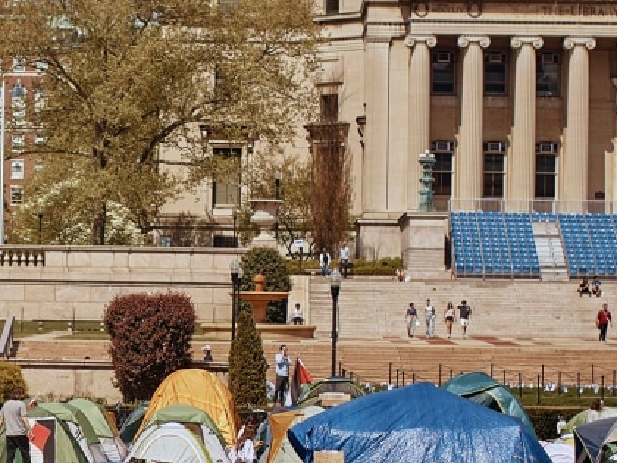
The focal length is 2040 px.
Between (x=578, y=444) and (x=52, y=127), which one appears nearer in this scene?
(x=578, y=444)

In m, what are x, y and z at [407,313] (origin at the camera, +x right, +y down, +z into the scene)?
(2.95, 2.46, 61.74)

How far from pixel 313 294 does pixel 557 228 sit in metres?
12.9

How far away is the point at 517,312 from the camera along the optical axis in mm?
63342

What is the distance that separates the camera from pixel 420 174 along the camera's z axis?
74.9 metres

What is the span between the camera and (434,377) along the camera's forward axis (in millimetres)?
51278

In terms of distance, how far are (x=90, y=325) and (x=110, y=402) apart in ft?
48.7

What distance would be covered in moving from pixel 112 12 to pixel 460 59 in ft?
55.4

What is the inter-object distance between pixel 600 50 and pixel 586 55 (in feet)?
7.53

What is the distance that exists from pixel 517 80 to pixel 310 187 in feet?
28.3

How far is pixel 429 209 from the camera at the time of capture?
7078cm

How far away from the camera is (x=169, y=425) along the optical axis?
38313 mm

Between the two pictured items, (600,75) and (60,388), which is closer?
(60,388)

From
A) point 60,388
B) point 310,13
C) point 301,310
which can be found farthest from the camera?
point 310,13

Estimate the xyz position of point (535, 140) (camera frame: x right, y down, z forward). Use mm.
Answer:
(8543, -3460, 77978)

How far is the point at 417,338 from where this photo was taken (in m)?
60.0

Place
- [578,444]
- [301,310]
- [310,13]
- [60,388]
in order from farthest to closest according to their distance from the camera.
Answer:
[310,13] → [301,310] → [60,388] → [578,444]

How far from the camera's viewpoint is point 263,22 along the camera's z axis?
70841 mm

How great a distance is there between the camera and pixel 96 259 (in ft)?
211

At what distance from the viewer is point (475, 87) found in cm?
7610

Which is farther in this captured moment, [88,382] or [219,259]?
[219,259]

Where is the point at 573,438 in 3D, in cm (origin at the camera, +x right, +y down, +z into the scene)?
(447, 350, 3529)

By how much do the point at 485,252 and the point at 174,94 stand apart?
11.6 m
